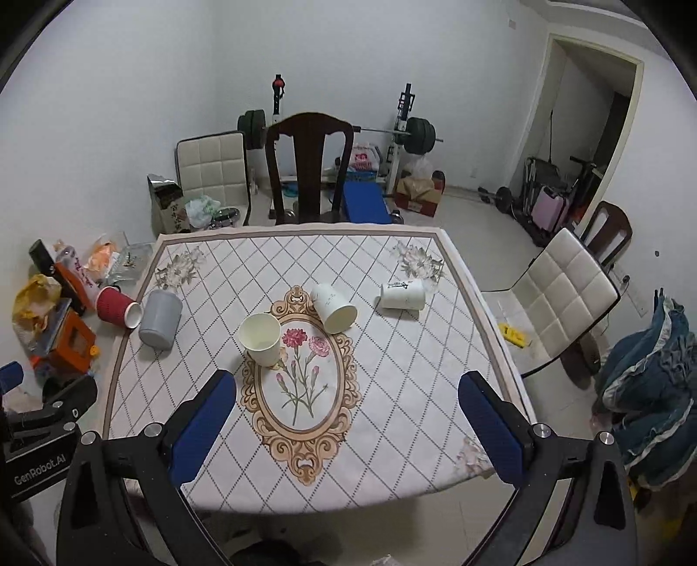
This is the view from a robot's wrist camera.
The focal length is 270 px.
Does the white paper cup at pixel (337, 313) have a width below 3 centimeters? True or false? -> False
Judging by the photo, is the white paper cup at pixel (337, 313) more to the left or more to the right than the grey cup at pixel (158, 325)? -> Right
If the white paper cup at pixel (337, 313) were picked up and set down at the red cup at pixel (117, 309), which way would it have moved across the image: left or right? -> Left
